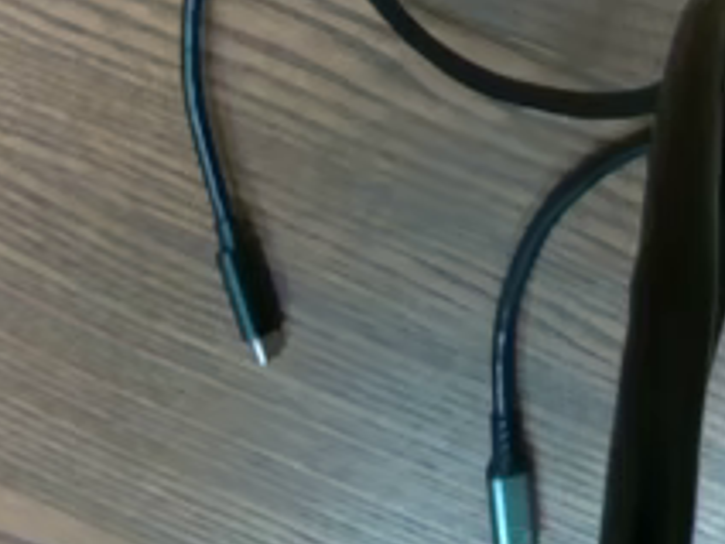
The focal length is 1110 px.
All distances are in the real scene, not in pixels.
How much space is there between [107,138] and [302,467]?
0.309 feet

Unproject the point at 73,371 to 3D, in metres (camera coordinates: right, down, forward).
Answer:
(-0.071, 0.025, 0.311)

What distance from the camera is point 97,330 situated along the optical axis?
1.001ft

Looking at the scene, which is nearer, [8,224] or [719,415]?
[719,415]

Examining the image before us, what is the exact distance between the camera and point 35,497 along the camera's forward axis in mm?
327

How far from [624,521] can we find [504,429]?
0.20m

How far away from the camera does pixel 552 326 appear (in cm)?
26.2

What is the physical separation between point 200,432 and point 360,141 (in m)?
0.09

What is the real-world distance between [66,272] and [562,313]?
127mm

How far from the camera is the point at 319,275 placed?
0.28 meters

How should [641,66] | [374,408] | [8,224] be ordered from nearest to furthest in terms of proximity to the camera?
[641,66] < [374,408] < [8,224]

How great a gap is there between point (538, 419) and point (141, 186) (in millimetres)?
112

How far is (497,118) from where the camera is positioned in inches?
9.95

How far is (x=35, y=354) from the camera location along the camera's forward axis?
31.4 cm

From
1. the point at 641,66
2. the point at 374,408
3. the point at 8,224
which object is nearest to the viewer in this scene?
the point at 641,66

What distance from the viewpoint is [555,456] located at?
270 millimetres

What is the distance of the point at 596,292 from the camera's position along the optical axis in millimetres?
256

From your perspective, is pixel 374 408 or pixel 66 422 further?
pixel 66 422

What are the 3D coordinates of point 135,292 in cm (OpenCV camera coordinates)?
(-5.4, 0.5, 29.8)

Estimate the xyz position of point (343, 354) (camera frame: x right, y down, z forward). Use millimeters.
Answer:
(-3, 20, 283)

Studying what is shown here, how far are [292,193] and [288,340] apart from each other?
0.123ft

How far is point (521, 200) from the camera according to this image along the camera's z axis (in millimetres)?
256
